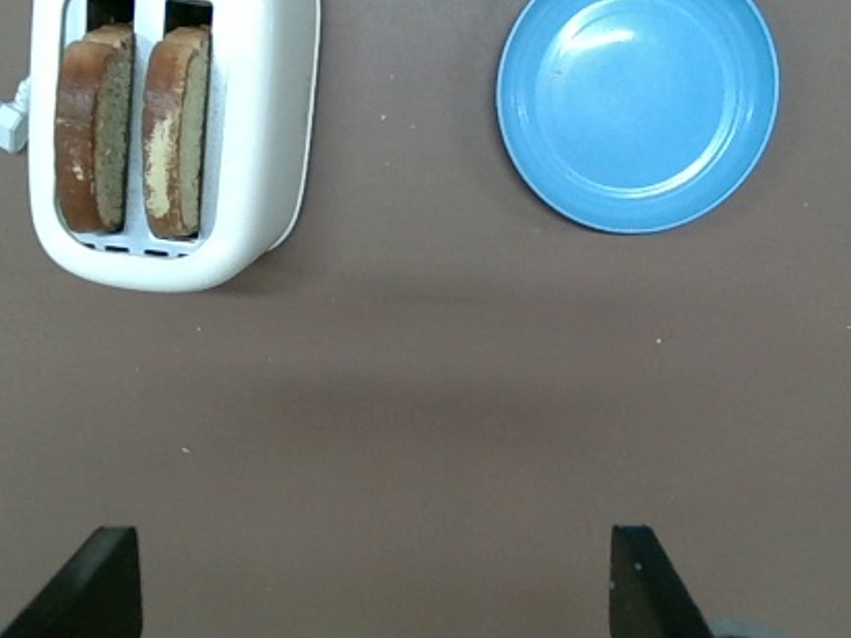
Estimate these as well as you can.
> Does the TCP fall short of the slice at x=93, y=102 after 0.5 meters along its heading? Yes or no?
no
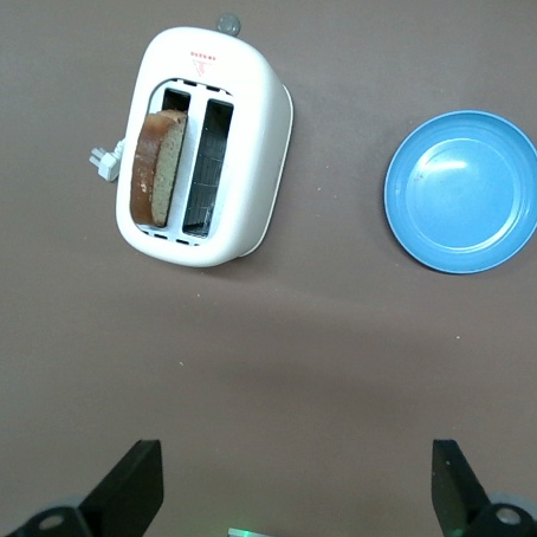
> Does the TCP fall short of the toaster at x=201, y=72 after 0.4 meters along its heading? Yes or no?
no
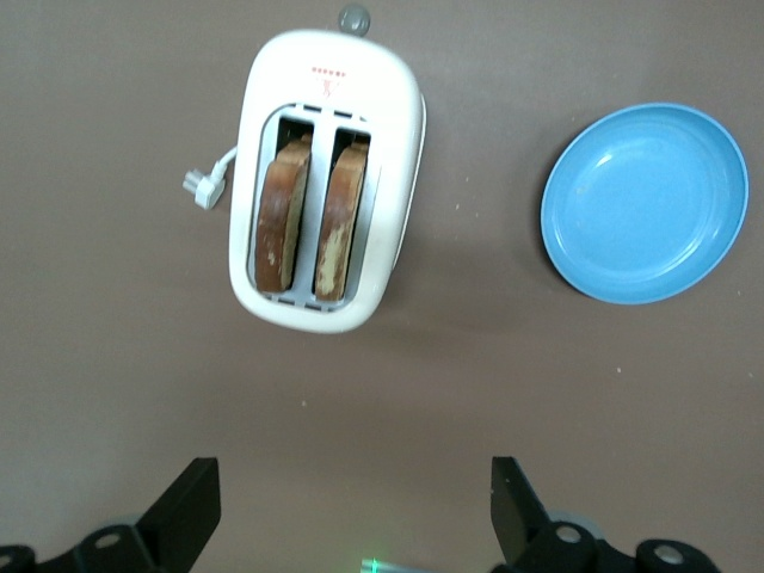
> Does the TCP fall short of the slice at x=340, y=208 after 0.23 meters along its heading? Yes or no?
no
